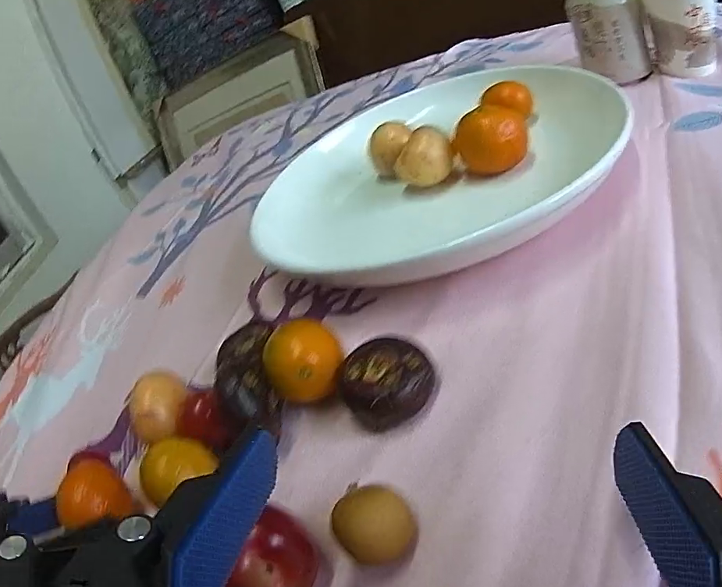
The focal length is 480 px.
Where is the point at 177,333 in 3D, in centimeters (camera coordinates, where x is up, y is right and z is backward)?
(-2.8, -13.3, -32.8)

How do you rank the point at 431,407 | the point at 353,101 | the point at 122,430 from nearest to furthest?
the point at 431,407 → the point at 122,430 → the point at 353,101

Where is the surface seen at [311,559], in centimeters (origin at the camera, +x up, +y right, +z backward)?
(-8.8, -2.0, -14.4)

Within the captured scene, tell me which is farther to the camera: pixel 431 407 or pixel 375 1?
pixel 375 1

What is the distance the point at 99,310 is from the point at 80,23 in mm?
1377

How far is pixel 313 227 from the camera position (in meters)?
0.334

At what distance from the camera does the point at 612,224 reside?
21.6 centimetres

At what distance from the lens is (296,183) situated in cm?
36.7

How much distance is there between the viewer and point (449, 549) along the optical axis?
5.51 inches

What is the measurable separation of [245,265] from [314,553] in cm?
24.3

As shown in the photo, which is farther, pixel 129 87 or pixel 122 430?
pixel 129 87

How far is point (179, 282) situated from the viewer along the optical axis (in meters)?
0.393

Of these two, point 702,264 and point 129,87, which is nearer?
point 702,264

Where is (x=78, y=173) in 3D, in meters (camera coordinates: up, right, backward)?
(0.370, -0.910, -1.300)

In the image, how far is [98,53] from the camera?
4.250 feet

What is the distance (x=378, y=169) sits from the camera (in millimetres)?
335

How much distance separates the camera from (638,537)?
0.111 m

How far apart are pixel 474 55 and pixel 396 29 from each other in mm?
685

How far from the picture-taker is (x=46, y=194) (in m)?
1.209

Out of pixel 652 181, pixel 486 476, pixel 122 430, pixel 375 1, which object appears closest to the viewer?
pixel 486 476

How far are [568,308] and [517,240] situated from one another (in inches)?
1.53

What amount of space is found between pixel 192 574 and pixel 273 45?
1370 mm

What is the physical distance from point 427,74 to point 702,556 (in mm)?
553
